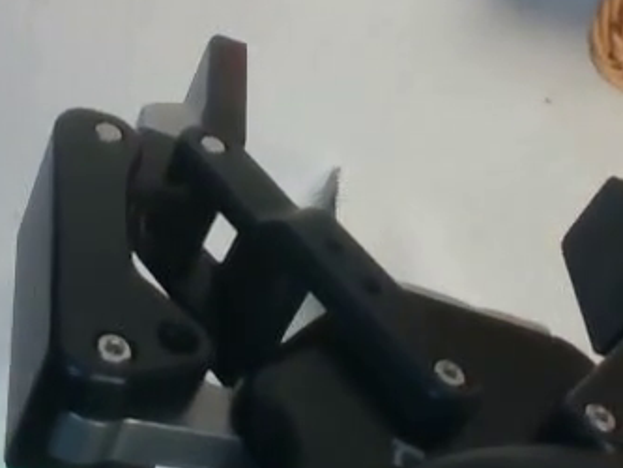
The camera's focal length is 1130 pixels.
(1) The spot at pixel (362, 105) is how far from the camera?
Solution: 51.1 centimeters
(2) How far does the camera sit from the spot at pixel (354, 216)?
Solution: 55.4 centimeters
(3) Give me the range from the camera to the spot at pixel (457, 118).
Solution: 52.2 centimeters
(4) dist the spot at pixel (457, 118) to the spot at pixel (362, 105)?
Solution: 4.5 centimeters
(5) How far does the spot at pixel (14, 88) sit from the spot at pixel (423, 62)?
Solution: 17.6 centimeters
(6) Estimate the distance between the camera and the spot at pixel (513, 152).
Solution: 53.9 centimeters
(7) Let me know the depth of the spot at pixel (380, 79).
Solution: 50.3 centimeters
